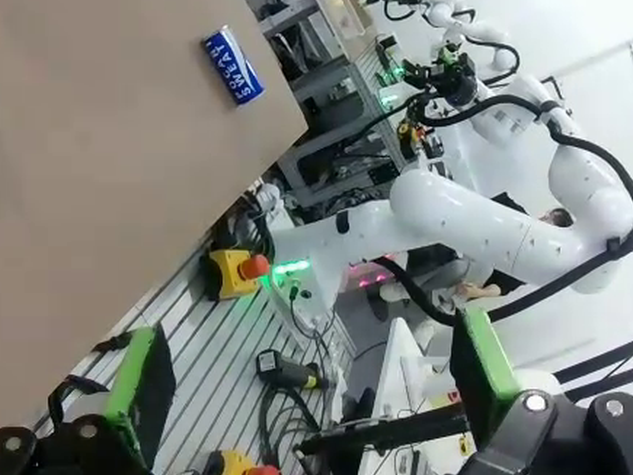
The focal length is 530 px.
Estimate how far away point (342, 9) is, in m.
2.628
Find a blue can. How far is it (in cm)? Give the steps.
Pixel: (230, 63)
Edges: (214, 33), (251, 99)
Size in pixels = sqrt((251 - 214)^2 + (99 - 33)^2) = 76 px
True size: about 13.0 cm
Depth = focal length * true size / size in pixels = 530 * 13.0 / 76 = 90.7 cm
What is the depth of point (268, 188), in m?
1.122
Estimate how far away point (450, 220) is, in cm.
90.4
